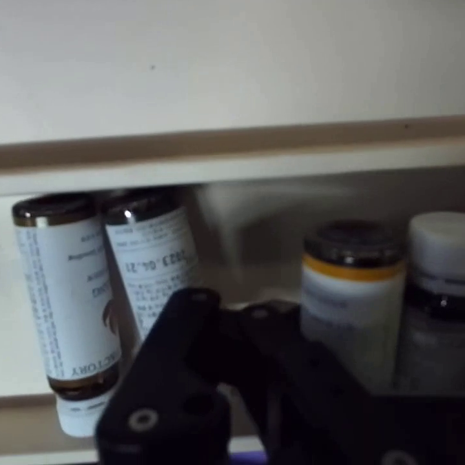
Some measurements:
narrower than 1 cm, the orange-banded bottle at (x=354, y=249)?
No.

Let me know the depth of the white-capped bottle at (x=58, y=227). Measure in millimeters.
Roughly 136 mm.

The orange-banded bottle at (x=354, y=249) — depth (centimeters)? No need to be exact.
It's 11 cm away.

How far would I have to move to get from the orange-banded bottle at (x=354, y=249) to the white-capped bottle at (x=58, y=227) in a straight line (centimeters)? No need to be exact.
Approximately 9 cm.

